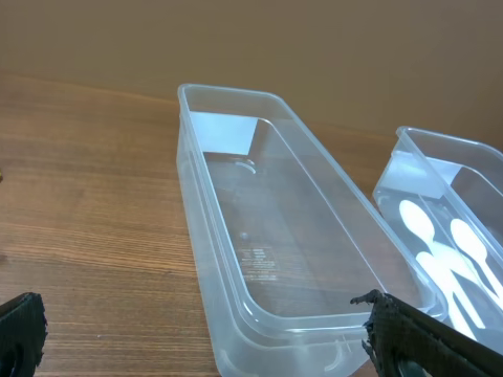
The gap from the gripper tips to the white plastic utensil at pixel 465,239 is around 397 millimetres.
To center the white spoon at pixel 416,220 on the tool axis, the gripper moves 259 millimetres right and 148 millimetres down.
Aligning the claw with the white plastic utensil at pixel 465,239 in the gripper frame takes 284 millimetres right and 141 millimetres down.
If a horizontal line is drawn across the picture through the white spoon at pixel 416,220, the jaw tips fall below it.
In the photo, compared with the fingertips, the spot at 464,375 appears lower.
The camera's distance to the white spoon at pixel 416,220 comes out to 421 millimetres.
